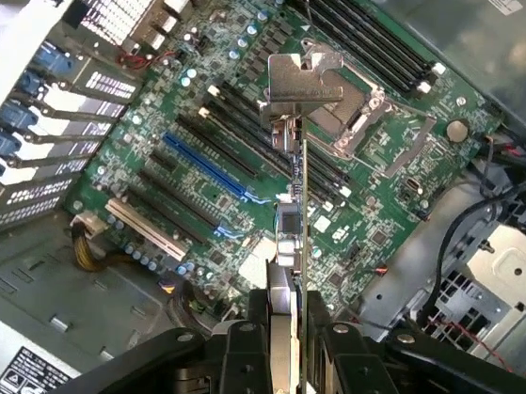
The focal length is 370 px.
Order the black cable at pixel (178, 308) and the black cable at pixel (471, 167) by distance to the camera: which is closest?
The black cable at pixel (178, 308).
